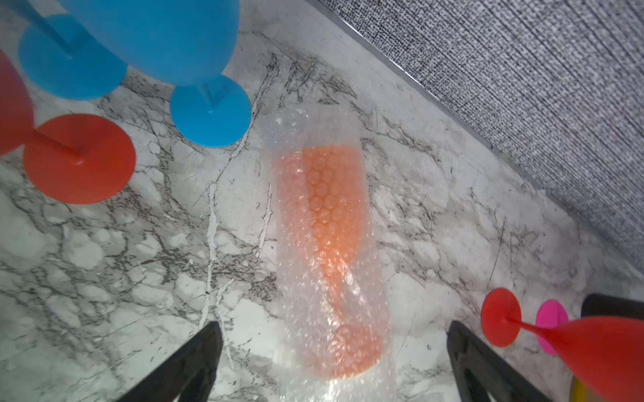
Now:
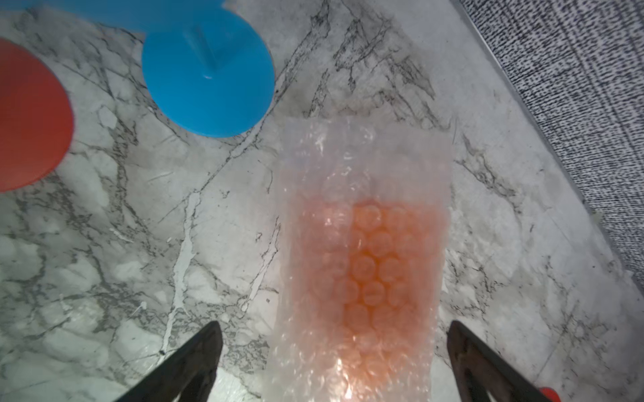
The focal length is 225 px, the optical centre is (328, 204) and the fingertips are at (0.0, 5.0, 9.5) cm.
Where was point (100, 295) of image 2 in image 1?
[162, 258]
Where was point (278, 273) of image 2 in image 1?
[275, 228]
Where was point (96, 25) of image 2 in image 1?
[141, 97]
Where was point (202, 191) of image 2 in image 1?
[217, 182]
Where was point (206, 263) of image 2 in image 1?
[226, 228]
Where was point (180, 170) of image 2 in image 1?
[201, 171]
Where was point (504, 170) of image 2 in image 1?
[418, 134]
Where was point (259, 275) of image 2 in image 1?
[263, 231]
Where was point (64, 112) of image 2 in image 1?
[129, 149]
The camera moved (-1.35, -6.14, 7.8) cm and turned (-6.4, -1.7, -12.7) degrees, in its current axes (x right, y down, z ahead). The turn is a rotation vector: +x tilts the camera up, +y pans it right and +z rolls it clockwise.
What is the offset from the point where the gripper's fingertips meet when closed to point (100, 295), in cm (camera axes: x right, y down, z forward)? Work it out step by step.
Same point in image 1: (162, 258)
Lens distortion: small
With the camera's turn undone = (162, 258) rotated by (6.4, 1.7, 12.7) degrees = (169, 196)
Parallax in y = 196 - 295 = -99 px
Pixels from centre = 196 - 204 = -8 px
Depth = (focal length * move down - pixels from centre * move ahead) / parallax = (225 * (-6.14) - (-8) * 7.8) / (-99) = (-1381.5 - (-62.4)) / (-99) = -1319.1 / (-99) = 13.3 cm
Right of the camera ≈ -13.6 cm
Down from the camera ≈ 5.0 cm
Offset = (right, down, depth) - fingertips = (-13.6, 5.0, 13.3) - (0.0, 5.0, 9.5) = (-13.6, 0.0, 3.8) cm
Between the fingers? no
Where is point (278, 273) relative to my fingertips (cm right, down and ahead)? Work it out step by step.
Same point in image 1: (275, 228)
Lens distortion: small
With the camera's turn undone = (275, 228) rotated by (6.4, 1.7, 12.7) degrees = (281, 192)
Parallax in y = 192 - 273 = -81 px
Pixels from centre = 192 - 204 = -12 px
Depth = (focal length * move down - pixels from centre * move ahead) / parallax = (225 * (-6.14) - (-12) * 7.8) / (-81) = (-1381.5 - (-93.6)) / (-81) = -1287.9 / (-81) = 15.9 cm
Right of the camera ≈ -3.5 cm
Down from the camera ≈ 4.6 cm
Offset = (right, down, depth) - fingertips = (-3.5, 4.6, 15.9) - (0.0, 5.0, 9.5) = (-3.5, -0.4, 6.4) cm
Between the fingers? no
